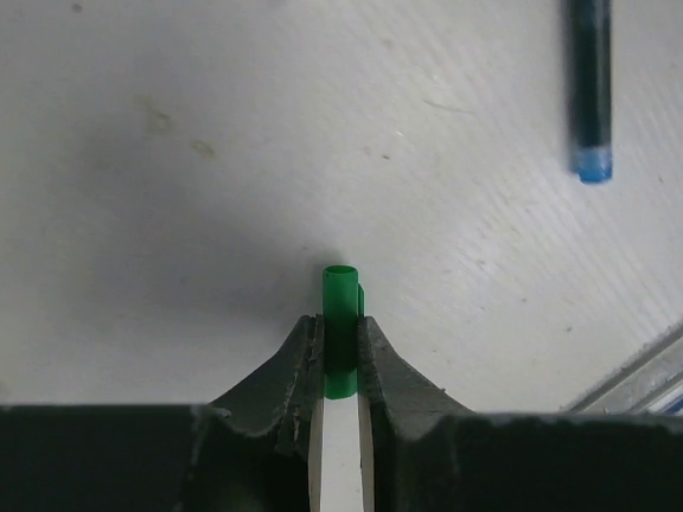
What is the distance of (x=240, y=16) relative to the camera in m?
0.11

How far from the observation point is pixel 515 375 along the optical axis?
0.19m

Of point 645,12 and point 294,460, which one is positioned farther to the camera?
point 645,12

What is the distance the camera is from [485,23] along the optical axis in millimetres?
121

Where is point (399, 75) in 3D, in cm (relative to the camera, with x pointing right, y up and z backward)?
(1.5, 4.8, -12.4)

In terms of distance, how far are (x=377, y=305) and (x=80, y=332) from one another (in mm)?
95

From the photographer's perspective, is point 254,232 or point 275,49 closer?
point 275,49

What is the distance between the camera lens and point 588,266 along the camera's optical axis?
170mm

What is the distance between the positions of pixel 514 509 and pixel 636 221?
16.6 cm

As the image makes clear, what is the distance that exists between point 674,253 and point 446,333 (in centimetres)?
9.2

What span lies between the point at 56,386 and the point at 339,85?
13.1 cm

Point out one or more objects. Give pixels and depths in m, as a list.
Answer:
- green pen cap (339, 294): 0.140 m
- blue pen (589, 75): 0.128 m

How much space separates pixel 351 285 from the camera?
0.14 metres

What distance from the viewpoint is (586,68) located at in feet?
0.42

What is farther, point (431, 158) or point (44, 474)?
point (431, 158)

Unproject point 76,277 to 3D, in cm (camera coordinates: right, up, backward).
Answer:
(-7.7, -0.6, -13.4)

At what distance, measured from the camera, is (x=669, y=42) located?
134 mm

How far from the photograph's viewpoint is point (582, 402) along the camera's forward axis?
8.23 inches
